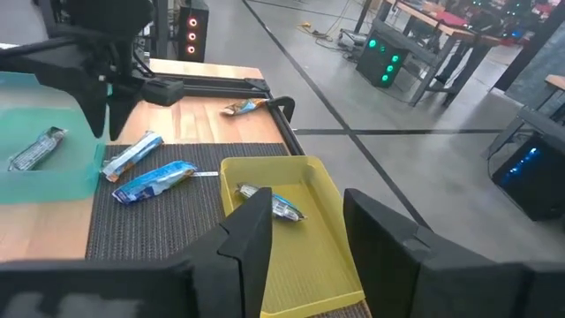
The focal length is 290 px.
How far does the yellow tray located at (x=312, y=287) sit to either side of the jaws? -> 1.3 inches to the right
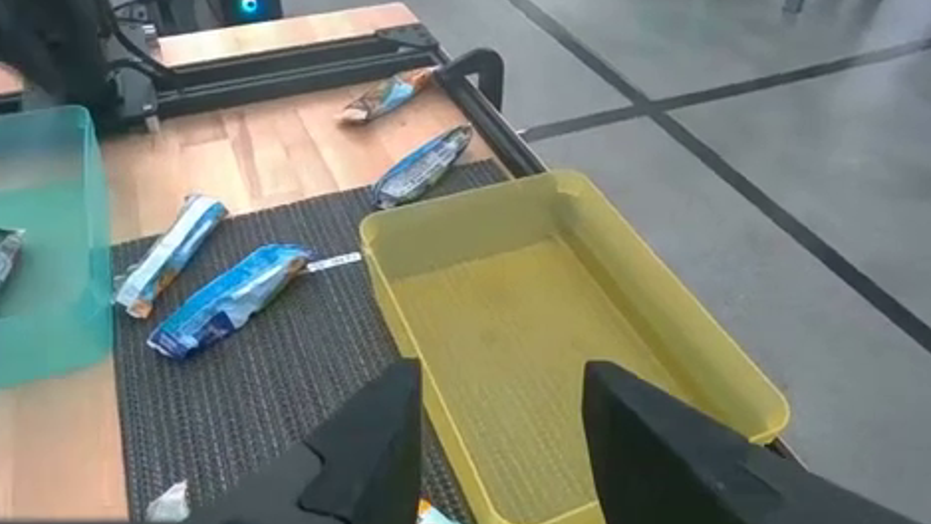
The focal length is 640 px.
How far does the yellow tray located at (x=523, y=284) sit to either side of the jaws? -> 2.0 inches to the right
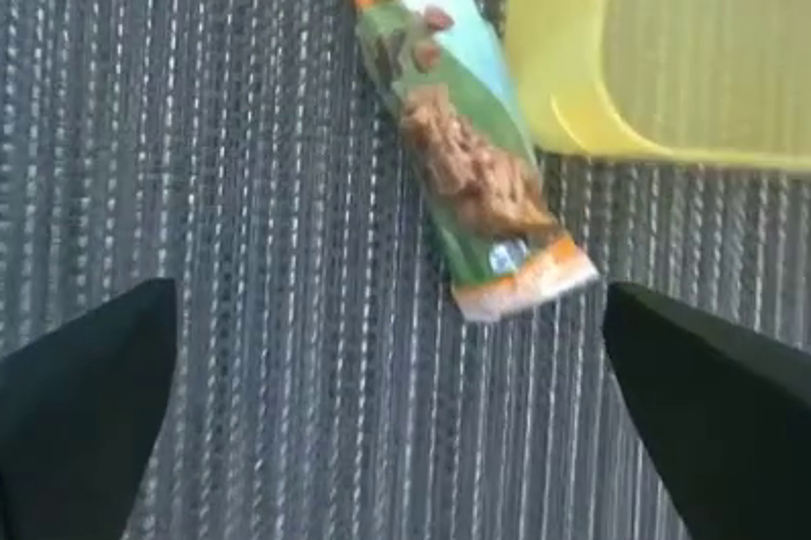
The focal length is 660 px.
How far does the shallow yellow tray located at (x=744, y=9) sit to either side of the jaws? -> 4.6 inches to the right
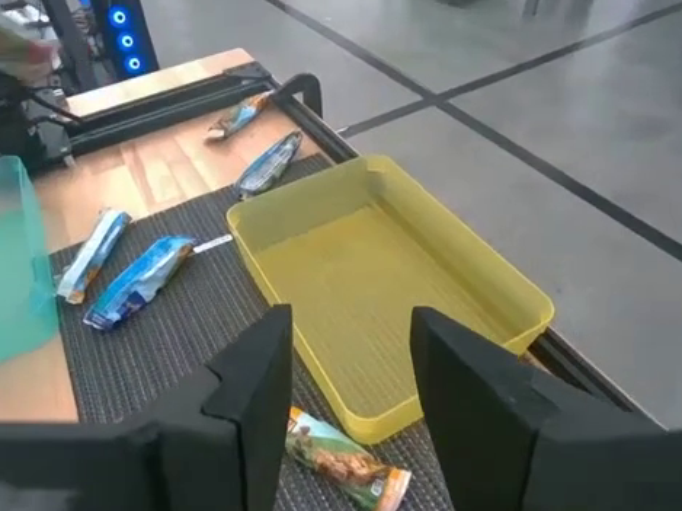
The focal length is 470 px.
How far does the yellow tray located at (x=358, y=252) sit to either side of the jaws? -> 1.7 inches to the right
